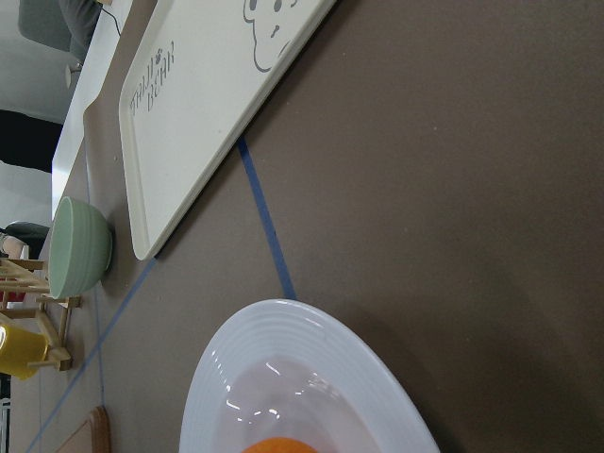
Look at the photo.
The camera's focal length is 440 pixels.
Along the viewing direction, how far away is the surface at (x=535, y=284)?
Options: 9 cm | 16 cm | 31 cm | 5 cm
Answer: 16 cm
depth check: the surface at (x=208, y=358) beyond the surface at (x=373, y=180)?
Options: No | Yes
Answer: Yes
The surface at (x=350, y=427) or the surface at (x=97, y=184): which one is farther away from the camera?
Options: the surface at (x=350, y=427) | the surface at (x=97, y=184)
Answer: the surface at (x=97, y=184)
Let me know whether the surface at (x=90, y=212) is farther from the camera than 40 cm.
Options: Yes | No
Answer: Yes
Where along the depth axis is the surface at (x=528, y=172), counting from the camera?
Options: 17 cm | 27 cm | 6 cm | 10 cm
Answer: 17 cm
